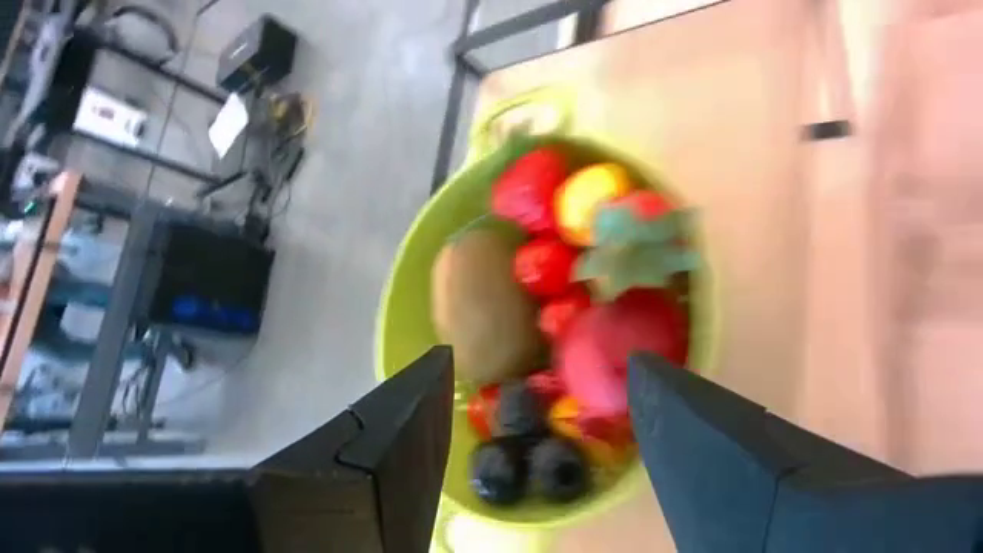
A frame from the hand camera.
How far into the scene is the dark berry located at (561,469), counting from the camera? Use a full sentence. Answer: The dark berry located at (561,469) lies at roughly 17.0 centimeters from the camera.
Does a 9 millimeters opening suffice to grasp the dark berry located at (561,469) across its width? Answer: No
